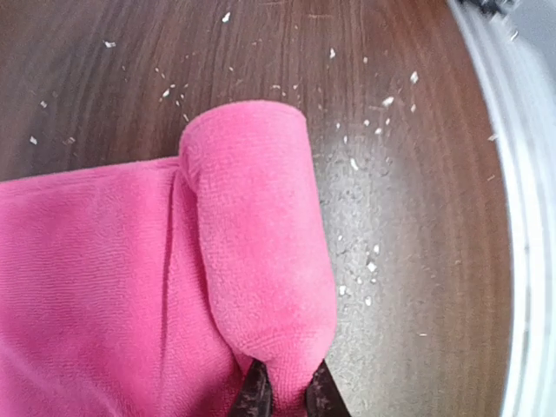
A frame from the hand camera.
distance from camera to point <195, 185>?
Answer: The z-distance from the camera to point <195, 185> is 0.082 meters.
In this image, is point <36, 297> over 0.2 meters away from the camera? True or false?
Answer: False
depth of point <42, 198>
Answer: From where the picture was taken, point <42, 198> is about 0.091 meters away.
